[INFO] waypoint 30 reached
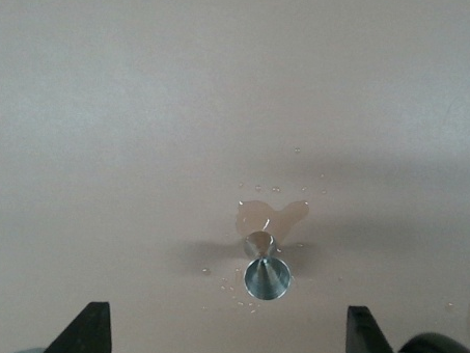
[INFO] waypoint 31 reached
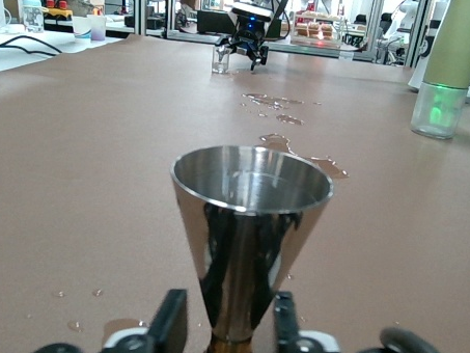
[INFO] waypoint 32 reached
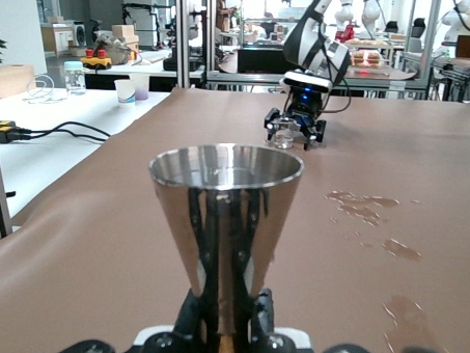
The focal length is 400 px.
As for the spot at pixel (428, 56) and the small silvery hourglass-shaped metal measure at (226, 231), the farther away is the spot at pixel (428, 56).
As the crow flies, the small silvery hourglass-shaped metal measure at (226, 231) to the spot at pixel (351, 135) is 39 inches.
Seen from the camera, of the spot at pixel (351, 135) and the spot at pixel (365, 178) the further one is the spot at pixel (351, 135).
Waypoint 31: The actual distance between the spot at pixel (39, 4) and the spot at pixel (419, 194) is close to 66 inches.
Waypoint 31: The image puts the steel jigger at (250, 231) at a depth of 4 inches.
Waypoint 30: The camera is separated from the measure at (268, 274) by 17 inches.
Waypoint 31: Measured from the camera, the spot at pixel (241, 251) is 4 inches away.
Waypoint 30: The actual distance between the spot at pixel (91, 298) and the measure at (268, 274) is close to 10 inches.
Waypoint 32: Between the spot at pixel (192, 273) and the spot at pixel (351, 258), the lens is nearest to the spot at pixel (192, 273).
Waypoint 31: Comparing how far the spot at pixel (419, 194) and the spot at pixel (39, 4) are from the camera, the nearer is the spot at pixel (419, 194).
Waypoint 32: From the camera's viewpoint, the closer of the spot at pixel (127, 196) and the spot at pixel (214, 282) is the spot at pixel (214, 282).
